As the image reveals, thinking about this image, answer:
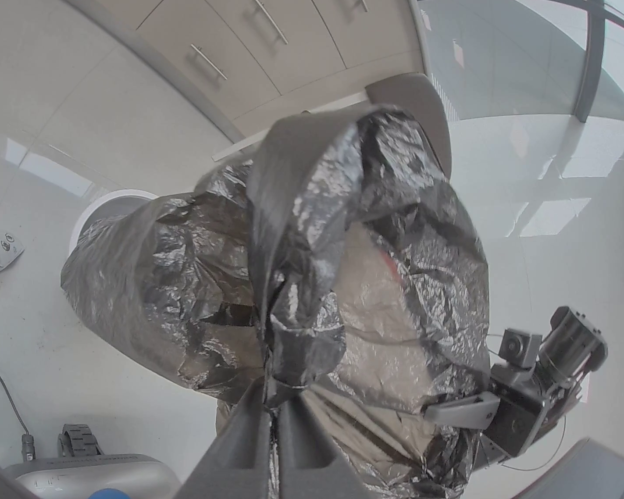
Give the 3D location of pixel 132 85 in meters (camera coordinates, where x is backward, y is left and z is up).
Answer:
(-0.477, 0.527, 0.532)

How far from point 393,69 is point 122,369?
111.6 cm

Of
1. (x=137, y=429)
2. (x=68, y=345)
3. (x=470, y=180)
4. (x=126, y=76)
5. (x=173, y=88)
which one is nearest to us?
(x=68, y=345)

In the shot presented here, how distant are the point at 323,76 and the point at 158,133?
21.44 inches

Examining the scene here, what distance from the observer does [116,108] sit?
438 millimetres

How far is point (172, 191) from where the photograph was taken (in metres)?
0.619

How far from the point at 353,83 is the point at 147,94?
25.75 inches

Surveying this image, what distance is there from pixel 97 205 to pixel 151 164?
0.405 m

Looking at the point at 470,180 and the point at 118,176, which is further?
the point at 470,180

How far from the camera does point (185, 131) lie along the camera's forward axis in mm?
675

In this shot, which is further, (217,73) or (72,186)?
(217,73)

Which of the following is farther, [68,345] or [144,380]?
[144,380]

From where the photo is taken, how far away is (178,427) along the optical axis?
0.509 m

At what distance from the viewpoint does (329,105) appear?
0.605m

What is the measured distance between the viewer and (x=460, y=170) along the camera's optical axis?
45.50 inches

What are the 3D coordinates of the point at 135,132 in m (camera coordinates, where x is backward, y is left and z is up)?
(-0.498, 0.500, 0.359)

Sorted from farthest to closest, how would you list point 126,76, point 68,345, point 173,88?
point 173,88 → point 126,76 → point 68,345

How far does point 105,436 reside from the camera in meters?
0.301

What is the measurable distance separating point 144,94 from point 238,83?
311 mm

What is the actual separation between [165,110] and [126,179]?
0.313m

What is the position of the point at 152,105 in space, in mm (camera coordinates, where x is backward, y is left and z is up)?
(-551, 491, 485)

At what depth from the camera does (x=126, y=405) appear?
38.5 centimetres

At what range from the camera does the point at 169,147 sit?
615 millimetres
